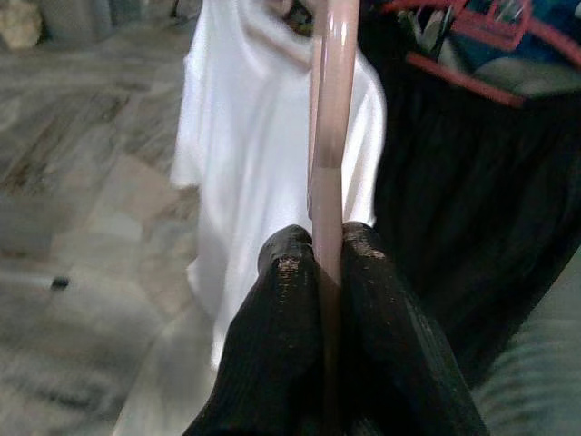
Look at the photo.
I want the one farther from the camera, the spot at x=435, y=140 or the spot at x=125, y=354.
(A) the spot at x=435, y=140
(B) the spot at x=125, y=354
B
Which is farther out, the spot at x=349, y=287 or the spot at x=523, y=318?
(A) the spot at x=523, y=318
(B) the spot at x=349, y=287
A
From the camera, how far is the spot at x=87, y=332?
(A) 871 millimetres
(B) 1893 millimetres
A
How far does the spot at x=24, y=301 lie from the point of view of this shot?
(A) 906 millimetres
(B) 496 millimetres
A
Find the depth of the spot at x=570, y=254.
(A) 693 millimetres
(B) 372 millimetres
B
